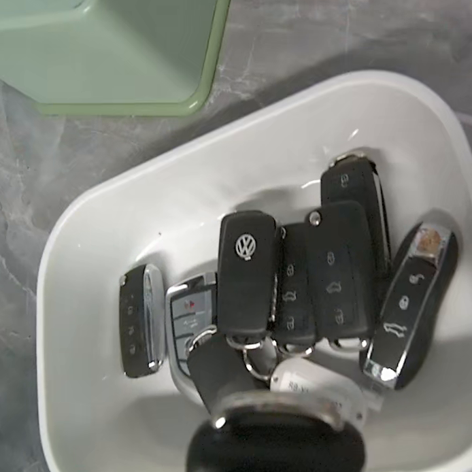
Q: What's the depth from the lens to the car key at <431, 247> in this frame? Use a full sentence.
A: The car key at <431, 247> has a depth from the camera of 8.8 inches.
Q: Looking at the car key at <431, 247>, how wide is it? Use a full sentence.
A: The width across the car key at <431, 247> works out to 1.0 inches.
